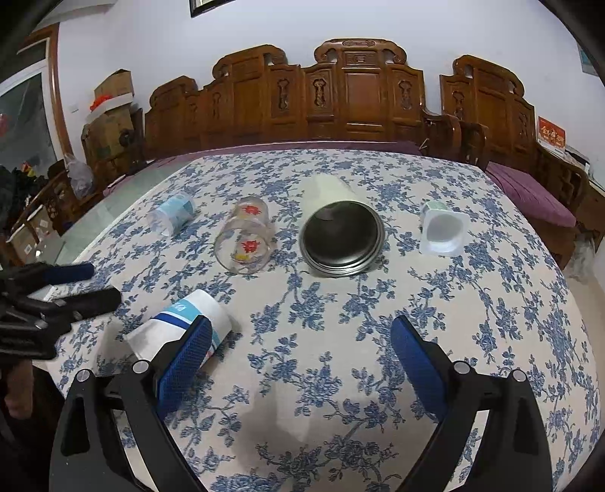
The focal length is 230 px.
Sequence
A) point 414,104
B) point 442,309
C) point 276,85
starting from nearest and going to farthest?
point 442,309, point 414,104, point 276,85

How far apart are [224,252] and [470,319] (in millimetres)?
315

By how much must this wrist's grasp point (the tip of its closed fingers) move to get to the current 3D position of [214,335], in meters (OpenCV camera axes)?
(-0.076, 0.032, 0.053)

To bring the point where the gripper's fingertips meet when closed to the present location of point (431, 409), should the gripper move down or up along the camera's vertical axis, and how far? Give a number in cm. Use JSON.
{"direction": "down", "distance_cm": 2.1}

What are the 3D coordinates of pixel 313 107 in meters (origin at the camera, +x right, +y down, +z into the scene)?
(0.069, -0.845, 1.141)

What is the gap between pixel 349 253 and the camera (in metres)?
0.271

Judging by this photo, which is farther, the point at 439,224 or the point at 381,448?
the point at 439,224

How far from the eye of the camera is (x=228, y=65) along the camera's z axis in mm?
1096

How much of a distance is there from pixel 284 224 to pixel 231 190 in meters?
0.204

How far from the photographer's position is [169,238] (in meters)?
0.365

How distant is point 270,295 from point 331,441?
0.162 m

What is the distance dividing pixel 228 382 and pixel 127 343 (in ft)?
0.474

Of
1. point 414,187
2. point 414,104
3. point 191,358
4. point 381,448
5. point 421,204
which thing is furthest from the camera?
point 414,104

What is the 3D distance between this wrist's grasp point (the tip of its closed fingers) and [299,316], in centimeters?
9.9

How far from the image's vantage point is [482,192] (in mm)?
405

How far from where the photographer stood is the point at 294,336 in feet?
0.684

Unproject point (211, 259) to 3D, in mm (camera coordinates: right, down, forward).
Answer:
(-125, 5, 308)

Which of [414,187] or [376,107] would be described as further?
[376,107]

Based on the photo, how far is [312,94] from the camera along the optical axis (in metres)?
1.104

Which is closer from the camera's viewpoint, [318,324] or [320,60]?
[318,324]

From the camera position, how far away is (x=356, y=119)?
1.109 metres

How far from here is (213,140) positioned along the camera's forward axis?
4.581 feet

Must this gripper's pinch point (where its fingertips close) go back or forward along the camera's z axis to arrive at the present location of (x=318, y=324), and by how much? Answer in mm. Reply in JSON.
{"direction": "forward", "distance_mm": 87}

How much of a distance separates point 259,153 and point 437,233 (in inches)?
24.01

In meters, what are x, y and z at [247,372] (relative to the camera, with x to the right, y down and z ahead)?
(-0.047, 0.103, 0.182)

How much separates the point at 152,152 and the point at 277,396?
2.131 m

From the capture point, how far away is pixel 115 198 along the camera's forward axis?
2.127 feet
